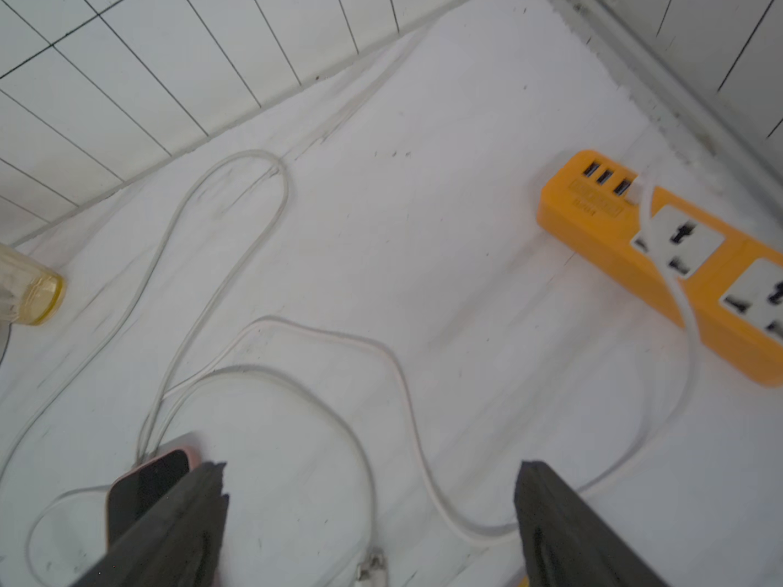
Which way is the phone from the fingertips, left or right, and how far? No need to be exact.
left by 18 cm
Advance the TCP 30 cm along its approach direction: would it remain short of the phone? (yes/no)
no
